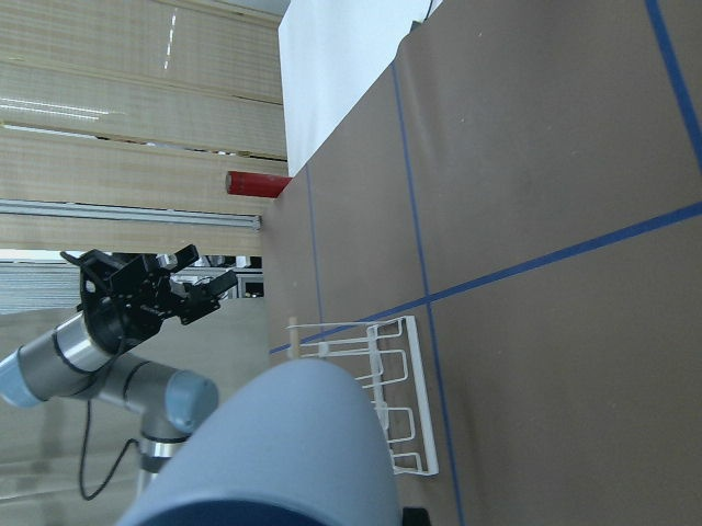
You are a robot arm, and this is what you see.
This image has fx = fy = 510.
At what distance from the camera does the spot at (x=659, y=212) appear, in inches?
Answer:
Depth: 16.1 inches.
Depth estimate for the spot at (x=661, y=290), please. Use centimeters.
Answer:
Estimated at 41.4 centimeters.
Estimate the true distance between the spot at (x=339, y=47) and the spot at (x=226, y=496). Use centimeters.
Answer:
Roughly 119.6 centimeters in a straight line.
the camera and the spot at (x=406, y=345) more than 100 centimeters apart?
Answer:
No.
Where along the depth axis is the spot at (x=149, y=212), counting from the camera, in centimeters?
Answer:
It's 184.2 centimeters away.
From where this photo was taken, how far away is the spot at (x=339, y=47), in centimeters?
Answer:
It's about 117.6 centimeters away.
